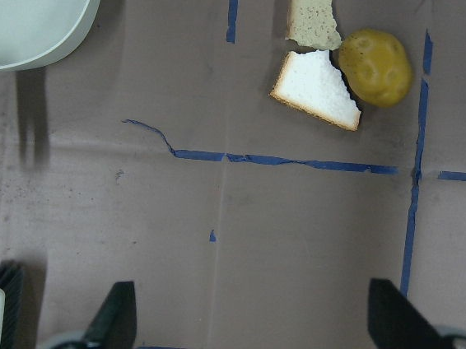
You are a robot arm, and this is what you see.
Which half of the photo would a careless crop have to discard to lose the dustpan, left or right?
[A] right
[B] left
B
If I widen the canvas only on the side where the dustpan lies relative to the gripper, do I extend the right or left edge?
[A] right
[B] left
B
